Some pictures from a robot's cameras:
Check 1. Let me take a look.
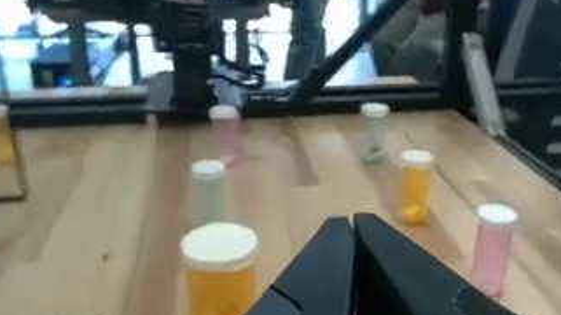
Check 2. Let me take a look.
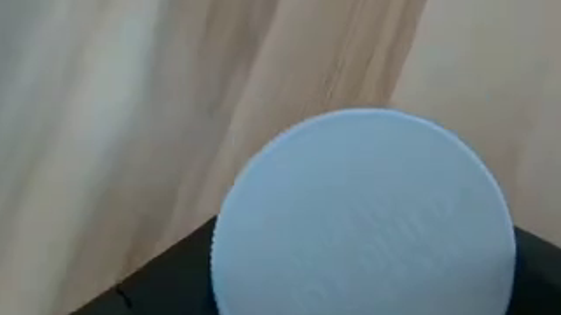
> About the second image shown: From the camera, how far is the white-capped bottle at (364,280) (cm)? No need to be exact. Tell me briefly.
Roughly 8 centimetres.
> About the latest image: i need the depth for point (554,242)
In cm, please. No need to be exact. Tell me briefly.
18 centimetres.
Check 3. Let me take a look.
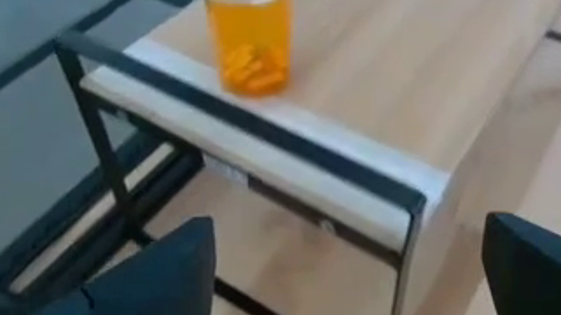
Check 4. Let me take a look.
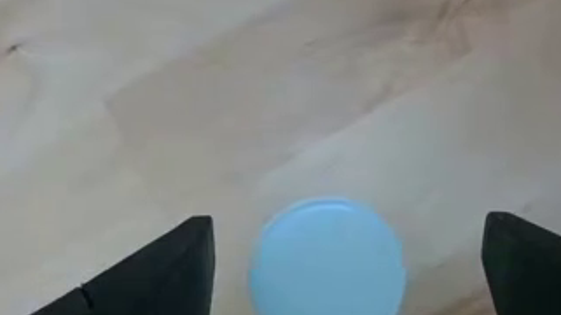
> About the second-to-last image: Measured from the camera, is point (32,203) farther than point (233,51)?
Yes.
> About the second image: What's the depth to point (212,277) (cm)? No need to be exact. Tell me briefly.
It's about 8 centimetres away.
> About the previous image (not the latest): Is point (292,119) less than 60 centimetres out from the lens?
Yes.
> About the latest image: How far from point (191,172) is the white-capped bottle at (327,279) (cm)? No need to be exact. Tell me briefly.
They're about 8 centimetres apart.
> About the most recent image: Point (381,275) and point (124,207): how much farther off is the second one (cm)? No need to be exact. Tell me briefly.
Point (124,207) sits 7 centimetres further back.
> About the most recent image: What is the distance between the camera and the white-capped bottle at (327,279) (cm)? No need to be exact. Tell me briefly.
About 9 centimetres from the camera.
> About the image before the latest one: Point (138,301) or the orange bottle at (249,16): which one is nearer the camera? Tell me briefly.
Point (138,301) is closest.
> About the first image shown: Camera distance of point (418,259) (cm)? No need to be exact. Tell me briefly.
The depth is 8 centimetres.
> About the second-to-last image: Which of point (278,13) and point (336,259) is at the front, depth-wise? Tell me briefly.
Point (278,13) is the nearer one.
